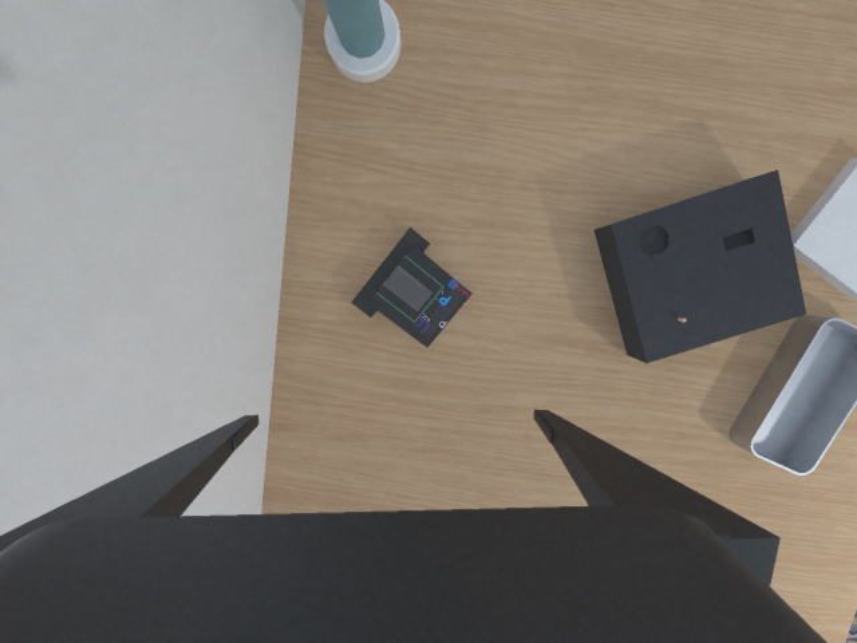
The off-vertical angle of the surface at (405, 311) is 80°.
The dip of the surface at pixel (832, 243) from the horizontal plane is 0°.
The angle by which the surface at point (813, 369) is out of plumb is 90°.
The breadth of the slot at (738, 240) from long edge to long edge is 1.8 centimetres.
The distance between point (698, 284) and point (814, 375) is 24.1 centimetres.
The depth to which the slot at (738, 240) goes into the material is 1.0 centimetres.
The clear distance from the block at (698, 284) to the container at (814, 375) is 3.5 centimetres.
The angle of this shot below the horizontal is 82°.
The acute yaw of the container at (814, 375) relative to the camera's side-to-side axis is 66°.
